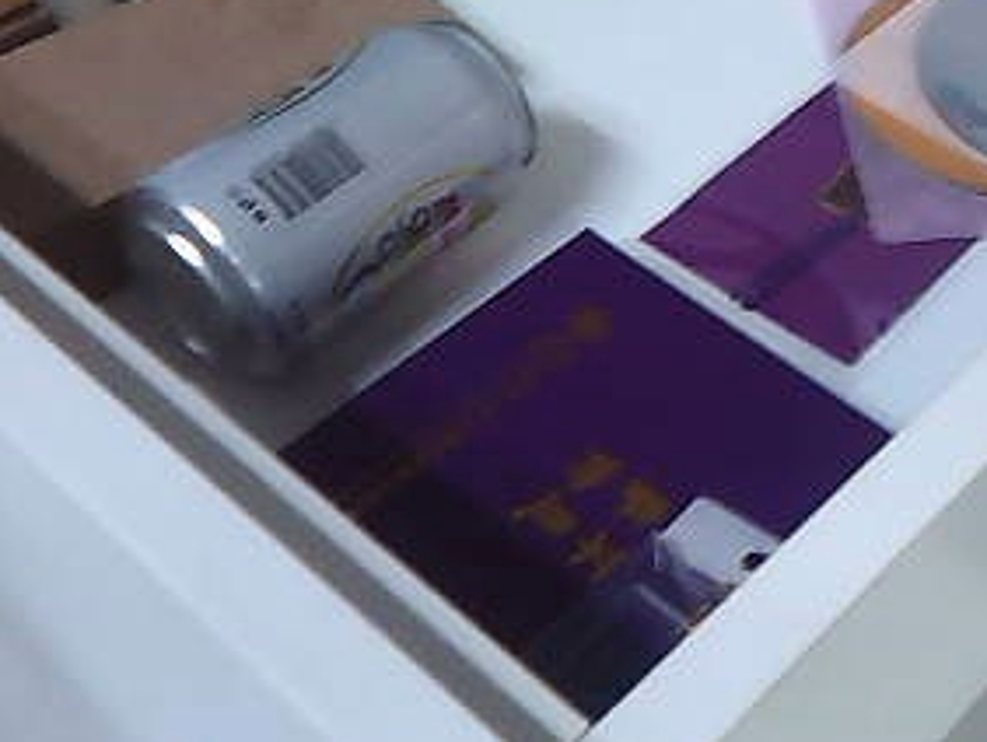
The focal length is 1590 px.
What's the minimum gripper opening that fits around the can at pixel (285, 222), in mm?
About 59 mm.
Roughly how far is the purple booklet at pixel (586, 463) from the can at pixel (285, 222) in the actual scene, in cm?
About 10.5 cm.
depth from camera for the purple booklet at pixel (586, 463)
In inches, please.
About 17.0 in.
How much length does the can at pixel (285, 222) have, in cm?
About 12.7 cm.
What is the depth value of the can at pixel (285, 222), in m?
About 0.433 m.
